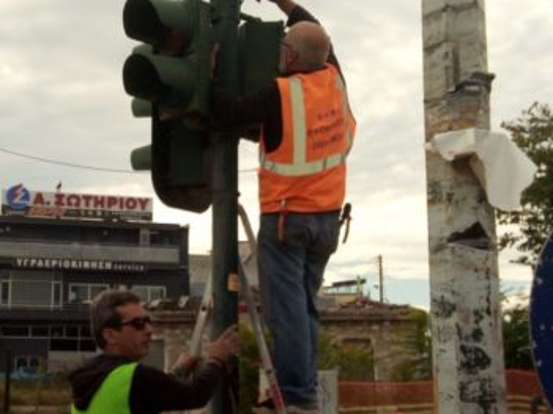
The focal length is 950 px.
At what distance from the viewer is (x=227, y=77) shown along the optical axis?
3.97m

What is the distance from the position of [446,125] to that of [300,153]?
34.9 inches

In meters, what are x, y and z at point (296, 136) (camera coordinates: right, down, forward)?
(0.08, -0.30, 4.08)

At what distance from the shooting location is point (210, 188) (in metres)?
4.01

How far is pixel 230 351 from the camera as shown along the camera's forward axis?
3.63 m

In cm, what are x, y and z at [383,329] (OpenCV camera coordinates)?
(428, 496, 3873)

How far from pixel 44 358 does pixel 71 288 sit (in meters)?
5.07

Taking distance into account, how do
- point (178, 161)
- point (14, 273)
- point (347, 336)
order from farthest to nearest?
1. point (14, 273)
2. point (347, 336)
3. point (178, 161)

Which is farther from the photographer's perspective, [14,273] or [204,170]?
[14,273]

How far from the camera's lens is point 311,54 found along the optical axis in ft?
13.7

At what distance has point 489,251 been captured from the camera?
333 centimetres

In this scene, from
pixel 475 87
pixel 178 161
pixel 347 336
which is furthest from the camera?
pixel 347 336

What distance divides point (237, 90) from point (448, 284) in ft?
4.18

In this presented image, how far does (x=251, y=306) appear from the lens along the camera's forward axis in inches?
163

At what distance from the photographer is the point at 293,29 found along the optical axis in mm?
4236

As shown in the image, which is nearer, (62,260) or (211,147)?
(211,147)

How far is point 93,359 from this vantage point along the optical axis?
3.58m

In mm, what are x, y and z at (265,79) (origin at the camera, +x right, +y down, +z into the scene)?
(-50, -539, 4048)

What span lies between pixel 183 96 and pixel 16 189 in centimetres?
6451

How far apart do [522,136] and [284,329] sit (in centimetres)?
2241

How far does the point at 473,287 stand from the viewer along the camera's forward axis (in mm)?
3270

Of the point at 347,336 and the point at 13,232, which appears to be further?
the point at 13,232

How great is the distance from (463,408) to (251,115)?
4.77ft
